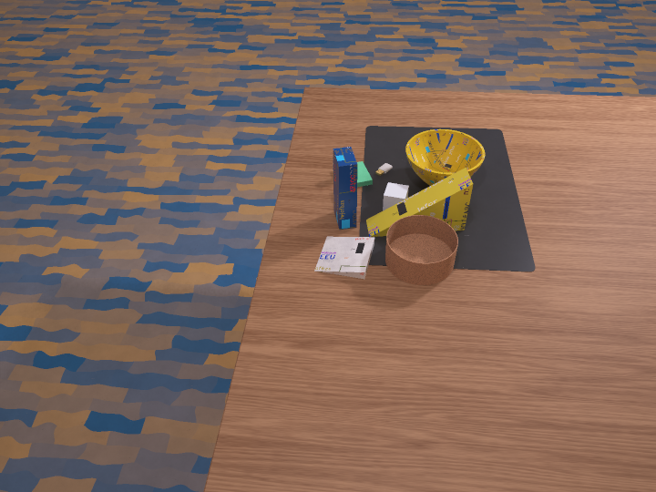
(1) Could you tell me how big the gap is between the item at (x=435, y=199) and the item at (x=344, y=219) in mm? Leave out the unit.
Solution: 19
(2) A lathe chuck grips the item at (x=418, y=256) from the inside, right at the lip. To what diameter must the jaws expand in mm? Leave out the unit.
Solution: 113
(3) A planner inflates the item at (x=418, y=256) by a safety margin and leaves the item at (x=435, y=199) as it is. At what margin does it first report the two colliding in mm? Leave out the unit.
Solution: 7
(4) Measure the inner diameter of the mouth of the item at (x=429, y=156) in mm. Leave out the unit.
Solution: 137
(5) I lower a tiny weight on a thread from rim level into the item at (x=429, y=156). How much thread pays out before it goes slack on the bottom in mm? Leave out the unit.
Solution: 60
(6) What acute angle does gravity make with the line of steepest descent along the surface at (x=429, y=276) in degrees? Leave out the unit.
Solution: 1
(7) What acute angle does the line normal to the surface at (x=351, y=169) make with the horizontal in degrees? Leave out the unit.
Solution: 1
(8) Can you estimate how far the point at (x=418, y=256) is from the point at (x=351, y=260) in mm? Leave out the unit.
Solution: 114
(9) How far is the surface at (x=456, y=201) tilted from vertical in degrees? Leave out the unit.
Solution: 0
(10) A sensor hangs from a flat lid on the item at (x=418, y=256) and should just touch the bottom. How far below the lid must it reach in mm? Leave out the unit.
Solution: 42
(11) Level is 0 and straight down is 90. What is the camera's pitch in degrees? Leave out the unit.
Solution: 44
